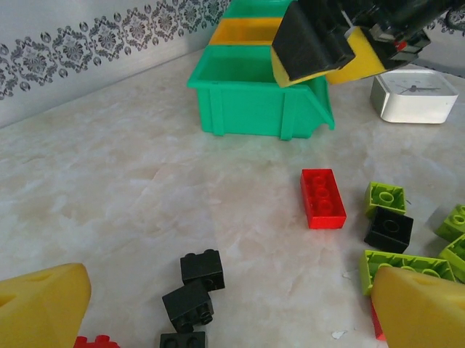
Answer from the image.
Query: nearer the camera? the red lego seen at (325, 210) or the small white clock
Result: The red lego
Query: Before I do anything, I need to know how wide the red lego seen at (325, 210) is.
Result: 3.5 cm
